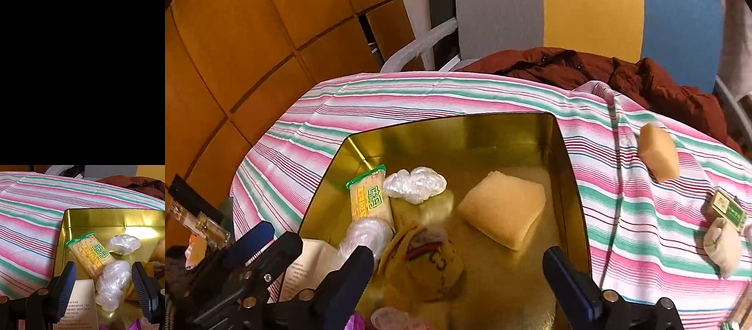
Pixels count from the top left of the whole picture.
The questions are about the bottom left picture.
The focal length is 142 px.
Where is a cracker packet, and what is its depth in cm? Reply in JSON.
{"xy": [92, 255], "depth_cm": 23.9}
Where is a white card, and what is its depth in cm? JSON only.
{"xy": [77, 317], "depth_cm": 13.0}
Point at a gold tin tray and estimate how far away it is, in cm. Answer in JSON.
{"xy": [125, 218], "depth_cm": 31.6}
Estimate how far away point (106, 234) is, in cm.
30.9
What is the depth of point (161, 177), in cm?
88.3
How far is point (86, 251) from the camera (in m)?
0.244
